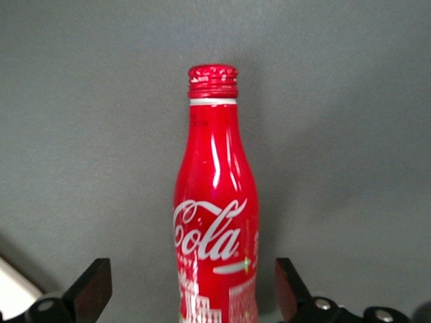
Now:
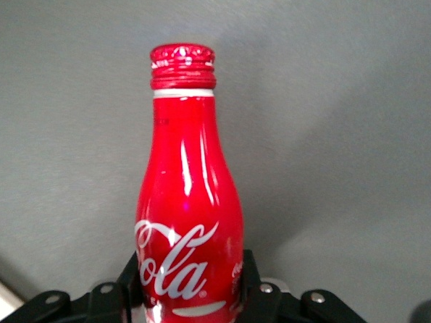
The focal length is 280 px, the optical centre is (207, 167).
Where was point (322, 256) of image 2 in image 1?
[296, 232]
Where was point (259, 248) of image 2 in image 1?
hidden
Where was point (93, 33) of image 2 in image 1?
[74, 23]
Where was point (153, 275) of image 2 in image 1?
moved
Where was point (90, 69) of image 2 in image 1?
[73, 57]
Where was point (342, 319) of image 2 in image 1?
on the gripper
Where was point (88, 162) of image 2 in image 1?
[73, 146]
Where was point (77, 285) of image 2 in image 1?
[64, 265]
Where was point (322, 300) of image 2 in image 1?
on the gripper
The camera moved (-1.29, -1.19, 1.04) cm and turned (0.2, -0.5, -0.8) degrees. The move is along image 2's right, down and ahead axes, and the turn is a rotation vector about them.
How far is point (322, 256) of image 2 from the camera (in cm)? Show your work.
In image 1: (296, 232)
Lens distortion: small
Corrected for the turn = (296, 232) rotated by (-0.2, 0.5, 0.8) degrees = (298, 234)
Parallax in x = 298 − 322 = -24 px
Pixels from centre = 298 − 207 = 91 px
Depth = (focal length × move right − pixels from centre × move ahead) / parallax = (280 × (-1.29) − 91 × 1.04) / (-24) = (-361.2 − 94.64) / (-24) = -455.84 / (-24) = 19.0 cm
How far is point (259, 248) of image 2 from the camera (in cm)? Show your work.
In image 1: hidden, so can't triangulate
Depth ≈ 18.3 cm
